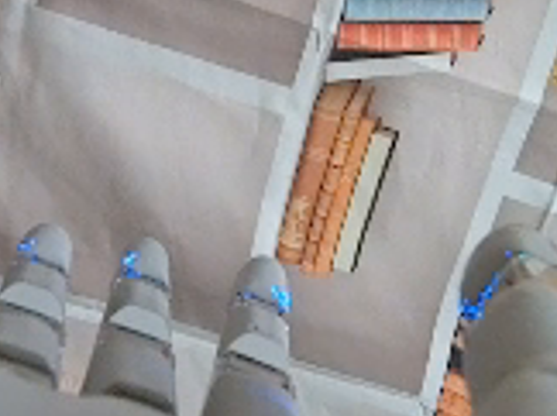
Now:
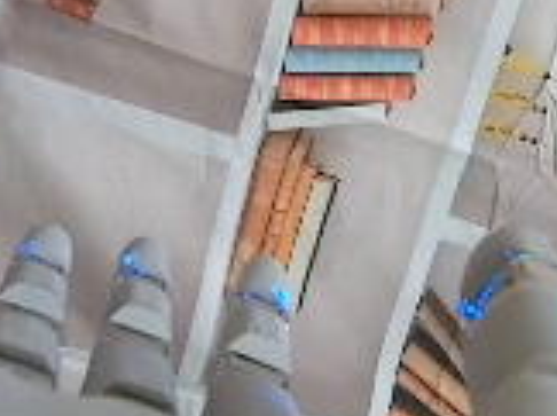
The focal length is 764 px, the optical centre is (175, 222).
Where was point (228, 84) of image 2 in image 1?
[284, 32]
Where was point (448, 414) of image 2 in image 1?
hidden
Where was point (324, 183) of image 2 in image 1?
[383, 137]
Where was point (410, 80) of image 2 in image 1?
[477, 28]
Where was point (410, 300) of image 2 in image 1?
[471, 260]
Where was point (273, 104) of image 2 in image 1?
[331, 54]
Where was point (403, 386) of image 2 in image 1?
[461, 349]
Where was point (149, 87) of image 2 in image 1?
[202, 35]
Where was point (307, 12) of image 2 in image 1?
out of view
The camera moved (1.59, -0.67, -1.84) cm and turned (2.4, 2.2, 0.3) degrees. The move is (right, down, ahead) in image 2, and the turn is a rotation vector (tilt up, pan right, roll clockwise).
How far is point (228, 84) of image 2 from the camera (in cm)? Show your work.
Same point in image 1: (284, 32)
Lens distortion: small, but non-square pixels can throw off triangulation
Depth ≈ 54.6 cm
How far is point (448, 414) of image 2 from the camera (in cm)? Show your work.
Same point in image 1: hidden, so can't triangulate
Depth ≈ 62.3 cm
